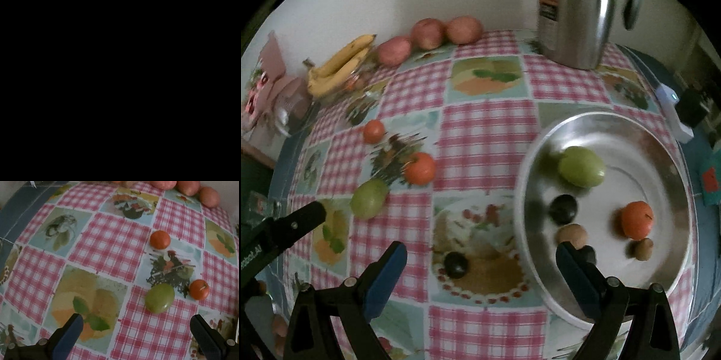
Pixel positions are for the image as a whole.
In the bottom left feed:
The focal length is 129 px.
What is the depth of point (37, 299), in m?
0.172
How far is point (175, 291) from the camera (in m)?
0.212
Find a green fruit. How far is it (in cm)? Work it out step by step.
Position in the image: (160, 298)
Opposite edges: (148, 310), (171, 285)
Size in the image = sqrt((171 - 148)**2 + (310 - 285)**2) = 34 px
Physical size ~ 4.9 cm
Distance = focal length * physical size / size in the image = 129 * 4.9 / 34 = 18.6 cm
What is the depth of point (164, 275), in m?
0.219
